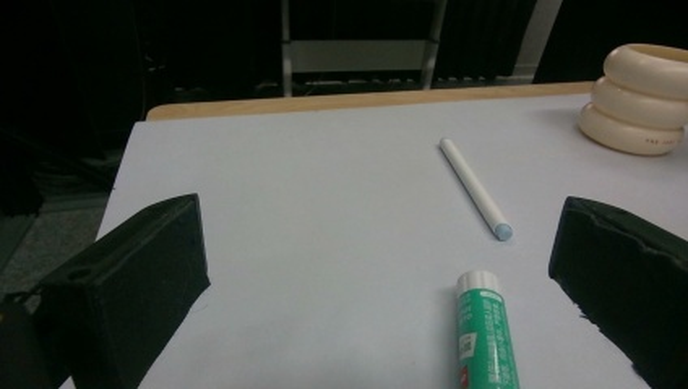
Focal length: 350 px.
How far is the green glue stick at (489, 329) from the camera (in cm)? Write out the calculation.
Actual size ~ 2.5 cm
Endpoints: (456, 331), (509, 329)
Size in the image = sqrt((509 - 456)**2 + (331 - 329)**2) = 53 px
Depth = focal length * actual size / size in the image = 350 * 2.5 / 53 = 16.5 cm
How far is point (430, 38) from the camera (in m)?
1.782
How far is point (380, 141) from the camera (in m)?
0.375
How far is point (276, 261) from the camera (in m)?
0.229
